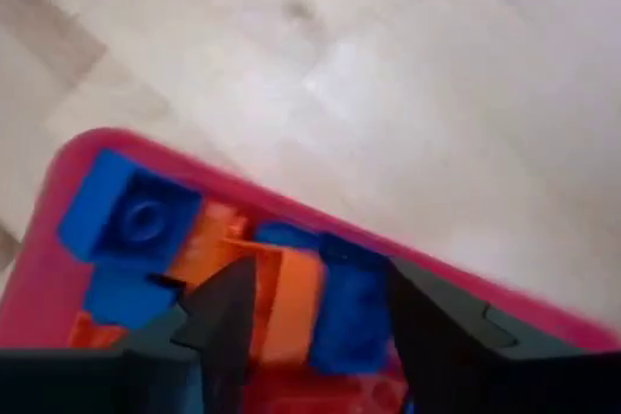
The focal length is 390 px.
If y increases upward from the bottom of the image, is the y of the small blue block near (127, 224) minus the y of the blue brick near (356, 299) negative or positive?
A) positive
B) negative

A) positive

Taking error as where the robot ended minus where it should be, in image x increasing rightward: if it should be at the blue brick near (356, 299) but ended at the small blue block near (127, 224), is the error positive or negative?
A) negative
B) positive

A) negative

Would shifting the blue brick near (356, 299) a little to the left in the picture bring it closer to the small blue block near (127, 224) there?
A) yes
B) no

A) yes

